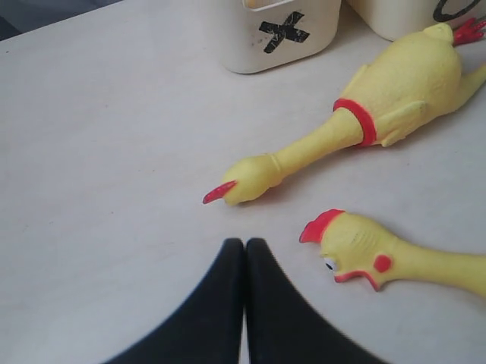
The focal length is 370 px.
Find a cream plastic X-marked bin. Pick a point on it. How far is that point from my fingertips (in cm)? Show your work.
Where the fingertips would meet: pixel (247, 264), depth: about 12.0 cm
Cream plastic X-marked bin: pixel (252, 41), depth: about 41.2 cm
Forward = object depth - fingertip depth = 41.2 - 12.0 = 29.2 cm
Right of the fingertips: about 1.0 cm
Down from the fingertips: about -16.7 cm
Distance = sqrt(forward^2 + right^2 + down^2) = sqrt(29.2^2 + 1.0^2 + (-16.7)^2) = 33.7 cm
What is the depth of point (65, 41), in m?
0.56
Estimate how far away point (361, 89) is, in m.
0.35
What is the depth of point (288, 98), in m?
0.43
